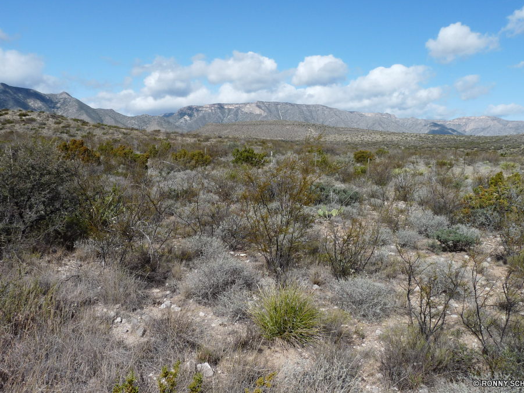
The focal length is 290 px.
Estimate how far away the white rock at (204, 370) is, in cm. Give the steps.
Edges: (197, 369), (213, 369)
Real span ≈ 14.8 cm
Apparent span = 213 - 197 = 16 px
Distance = focal length × real span / apparent span = 290 × 14.8 / 16 = 268.2 cm
